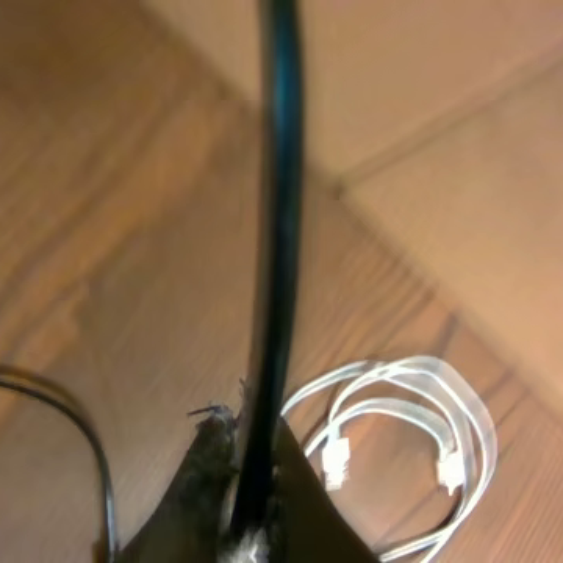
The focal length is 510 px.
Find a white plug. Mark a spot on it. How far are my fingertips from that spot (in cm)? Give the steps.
Where the fingertips would meet: pixel (233, 465), depth ≈ 9.5 cm
White plug: pixel (338, 446), depth ≈ 32.9 cm
Forward = object depth - fingertip depth = 32.9 - 9.5 = 23.4 cm
Right of the fingertips ≈ 6.8 cm
Down from the fingertips ≈ 7.4 cm
Total distance = sqrt(forward^2 + right^2 + down^2) = sqrt(23.4^2 + 6.8^2 + 7.4^2) = 25.5 cm
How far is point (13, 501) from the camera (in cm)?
27.8
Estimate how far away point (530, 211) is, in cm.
24.5
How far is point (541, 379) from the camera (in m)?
0.361
